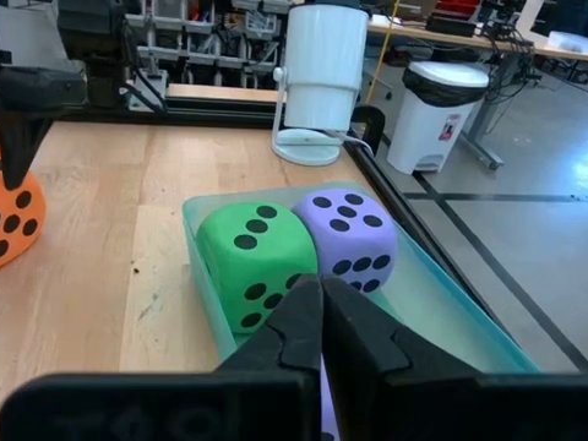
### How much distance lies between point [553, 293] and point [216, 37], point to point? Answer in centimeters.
~208.4 cm

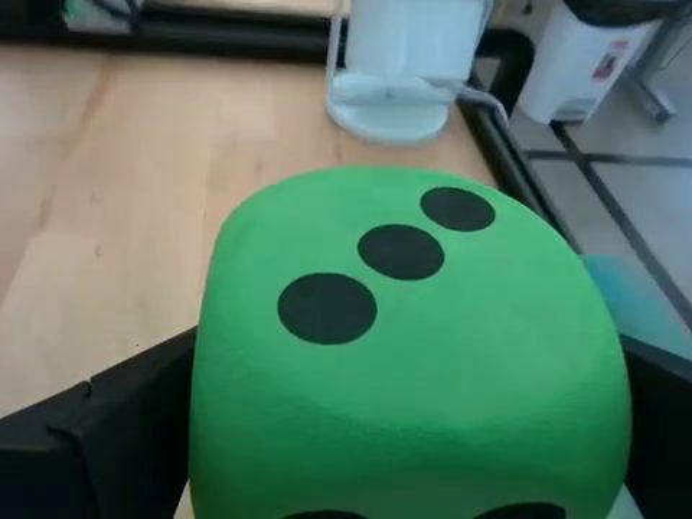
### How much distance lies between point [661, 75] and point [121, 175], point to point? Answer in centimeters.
~316.6 cm

